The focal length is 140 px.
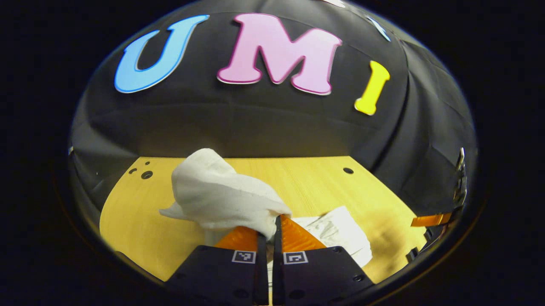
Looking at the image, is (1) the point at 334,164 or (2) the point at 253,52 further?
(1) the point at 334,164

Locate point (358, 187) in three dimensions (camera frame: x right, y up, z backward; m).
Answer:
(0.350, -0.148, -0.462)

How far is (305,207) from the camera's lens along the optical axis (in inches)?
13.84

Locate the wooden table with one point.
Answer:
(140, 225)

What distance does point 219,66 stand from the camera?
0.261 metres

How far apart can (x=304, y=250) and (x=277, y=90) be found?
40.5cm

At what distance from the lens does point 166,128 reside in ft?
1.132

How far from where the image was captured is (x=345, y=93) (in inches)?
16.11

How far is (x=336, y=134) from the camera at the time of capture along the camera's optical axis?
0.555m

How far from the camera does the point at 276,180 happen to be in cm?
45.2

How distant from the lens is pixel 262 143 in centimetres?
49.7

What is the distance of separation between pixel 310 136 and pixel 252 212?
46.5 cm

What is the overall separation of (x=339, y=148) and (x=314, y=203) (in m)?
0.404

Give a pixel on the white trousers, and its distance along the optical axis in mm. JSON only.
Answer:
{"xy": [221, 197], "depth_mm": 121}

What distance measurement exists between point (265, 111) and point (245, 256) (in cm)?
40.6

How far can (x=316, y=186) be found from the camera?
445mm

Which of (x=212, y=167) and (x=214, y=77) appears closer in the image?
(x=212, y=167)

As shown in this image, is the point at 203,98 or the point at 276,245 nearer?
the point at 276,245

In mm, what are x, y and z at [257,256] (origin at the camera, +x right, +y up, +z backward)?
(-9, -70, -60)
